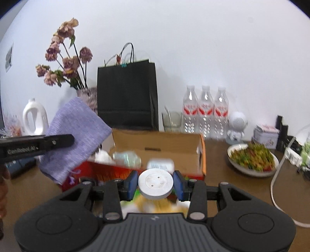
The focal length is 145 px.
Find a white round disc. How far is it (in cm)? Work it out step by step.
Location: (155, 179)
Endpoints: (138, 183), (173, 184)
Apparent size = sqrt((173 - 138)^2 + (184 - 183)^2) = 35 px
Real size ≈ 2.9 cm
Distance = focal length * real size / apparent size = 145 * 2.9 / 35 = 12.0 cm
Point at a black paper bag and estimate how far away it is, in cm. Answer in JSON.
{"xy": [126, 96], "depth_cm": 55.3}
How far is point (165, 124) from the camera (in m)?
0.62
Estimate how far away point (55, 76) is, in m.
0.50
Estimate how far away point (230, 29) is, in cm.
41.7
